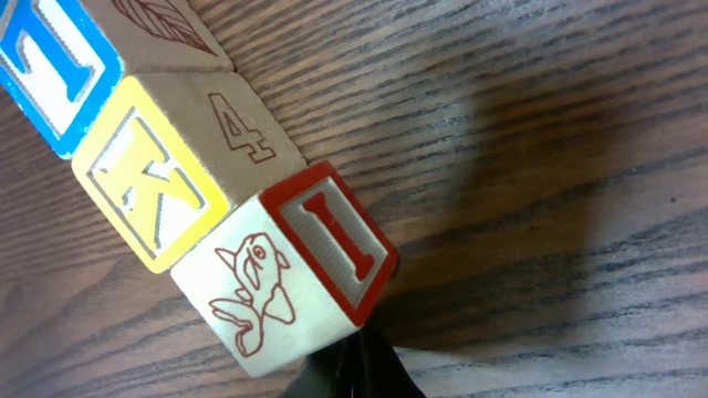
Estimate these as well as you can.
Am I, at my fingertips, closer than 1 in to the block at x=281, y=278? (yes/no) No.
